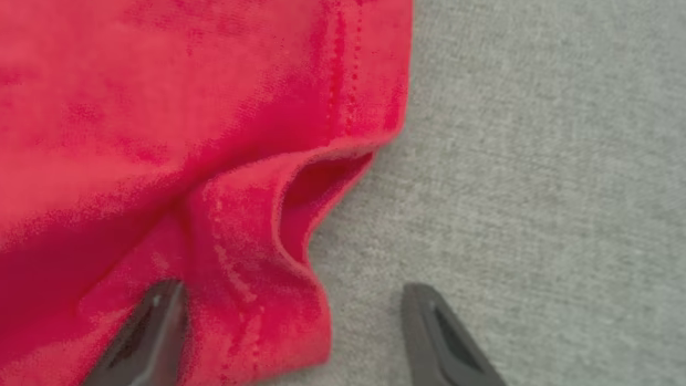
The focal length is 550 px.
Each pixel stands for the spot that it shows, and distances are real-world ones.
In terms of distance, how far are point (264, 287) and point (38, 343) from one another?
3.9 cm

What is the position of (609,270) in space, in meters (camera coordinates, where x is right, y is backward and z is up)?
(0.051, -0.111, -0.015)

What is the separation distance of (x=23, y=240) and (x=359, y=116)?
0.07 meters

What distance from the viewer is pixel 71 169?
3.47 inches

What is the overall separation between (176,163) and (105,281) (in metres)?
0.03

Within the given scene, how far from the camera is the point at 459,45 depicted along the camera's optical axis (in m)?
0.15

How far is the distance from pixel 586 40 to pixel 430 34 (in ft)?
0.14

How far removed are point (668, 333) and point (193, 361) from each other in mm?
86

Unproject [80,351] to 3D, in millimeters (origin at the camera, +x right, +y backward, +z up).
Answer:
(-44, -84, -26)

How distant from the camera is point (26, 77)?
0.310 feet

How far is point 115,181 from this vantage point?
0.09 meters

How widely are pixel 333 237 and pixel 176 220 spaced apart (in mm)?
31

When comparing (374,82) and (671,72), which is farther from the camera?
(671,72)

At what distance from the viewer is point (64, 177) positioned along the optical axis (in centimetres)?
8.6

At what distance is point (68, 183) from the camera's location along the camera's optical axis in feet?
0.28

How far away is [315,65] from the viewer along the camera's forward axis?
116 millimetres

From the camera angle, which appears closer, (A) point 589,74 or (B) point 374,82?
(B) point 374,82

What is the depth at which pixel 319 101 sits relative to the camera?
0.376ft

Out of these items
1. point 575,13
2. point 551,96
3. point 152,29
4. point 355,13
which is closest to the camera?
point 152,29

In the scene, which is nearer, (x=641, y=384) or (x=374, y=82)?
(x=641, y=384)

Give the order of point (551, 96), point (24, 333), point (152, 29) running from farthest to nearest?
point (551, 96) > point (152, 29) > point (24, 333)

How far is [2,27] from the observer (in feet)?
0.33

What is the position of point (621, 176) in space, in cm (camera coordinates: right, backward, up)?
(6.1, -12.8, 0.3)
